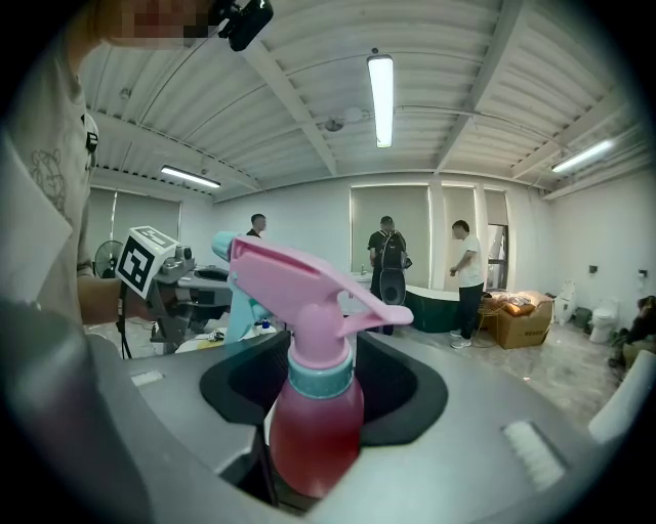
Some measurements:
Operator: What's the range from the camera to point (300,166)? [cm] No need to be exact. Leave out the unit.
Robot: 269
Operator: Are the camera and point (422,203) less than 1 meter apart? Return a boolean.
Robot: False
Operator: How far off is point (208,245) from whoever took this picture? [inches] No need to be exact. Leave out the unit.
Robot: 151
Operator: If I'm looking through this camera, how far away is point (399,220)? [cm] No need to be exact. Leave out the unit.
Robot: 271
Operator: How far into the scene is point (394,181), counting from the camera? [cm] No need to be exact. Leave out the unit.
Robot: 263
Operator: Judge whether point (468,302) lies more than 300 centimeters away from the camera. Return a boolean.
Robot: False
